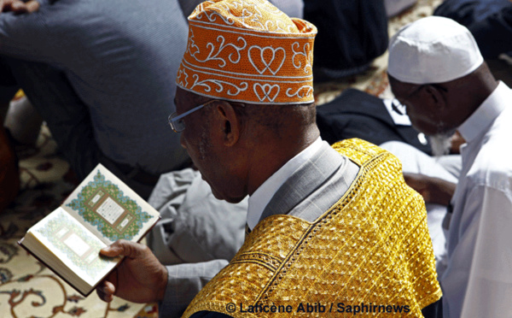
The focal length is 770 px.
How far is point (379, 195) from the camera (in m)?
1.057
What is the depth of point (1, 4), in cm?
162.8
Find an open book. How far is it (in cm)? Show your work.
Pixel: (90, 229)
Edges: (47, 265), (136, 193)
Span in pixels = sqrt((136 - 47)**2 + (265 - 193)**2) = 114 px
Actual span ~ 18.9 cm
Distance from the camera = focal length * actual span / span in pixels = 770 * 18.9 / 114 = 127.7 cm
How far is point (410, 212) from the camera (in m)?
1.087
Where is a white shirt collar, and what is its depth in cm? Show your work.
Pixel: (276, 183)
Edges: (247, 225), (319, 137)
Span in pixels = sqrt((319 - 247)**2 + (225 - 137)**2) = 114 px
Actual span ~ 15.7 cm
Distance from the camera = focal length * actual span / span in pixels = 770 * 15.7 / 114 = 106.0 cm
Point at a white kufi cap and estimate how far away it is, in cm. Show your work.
Pixel: (433, 51)
Edges: (389, 55), (477, 48)
Span in pixels = sqrt((477 - 389)**2 + (55 - 48)**2) = 88 px
Actual span ~ 17.5 cm
Distance from the camera = focal length * actual span / span in pixels = 770 * 17.5 / 88 = 153.1 cm
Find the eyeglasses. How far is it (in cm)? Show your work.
Pixel: (179, 120)
Edges: (171, 126), (215, 99)
Span in pixels = sqrt((215 - 171)**2 + (126 - 99)**2) = 52 px
Actual span ~ 7.5 cm
Distance from the camera = focal length * actual span / span in pixels = 770 * 7.5 / 52 = 111.1 cm
